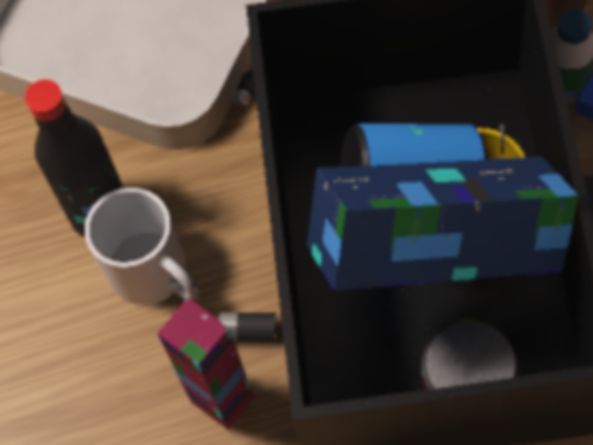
- measured depth of the box @ column 206, row 362 (m): 1.18
- the bottle @ column 69, row 155 depth (m): 1.28
- camera depth of the spot at pixel column 114, row 88 (m): 1.48
- depth reading for the mug @ column 133, row 236 (m): 1.42
- the spot at pixel column 61, row 5 camera distance (m): 1.53
- the spot at pixel column 309, row 431 ↔ the box @ column 206, row 362 distance (m): 0.10
